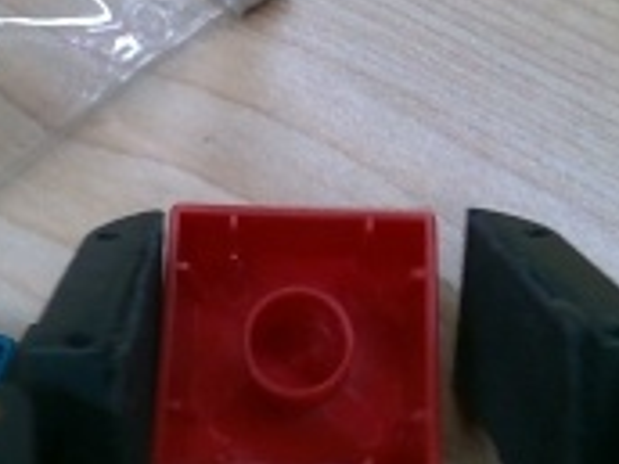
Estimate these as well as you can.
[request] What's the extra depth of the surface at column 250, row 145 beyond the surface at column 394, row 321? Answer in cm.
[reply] 2.8
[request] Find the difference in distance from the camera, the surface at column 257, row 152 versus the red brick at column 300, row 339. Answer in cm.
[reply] 2.9
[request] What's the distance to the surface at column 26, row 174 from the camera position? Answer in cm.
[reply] 11.8
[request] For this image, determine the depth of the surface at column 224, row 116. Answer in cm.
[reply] 12.1
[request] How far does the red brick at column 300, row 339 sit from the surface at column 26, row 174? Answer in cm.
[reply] 5.5
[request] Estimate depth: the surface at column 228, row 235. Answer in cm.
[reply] 9.0
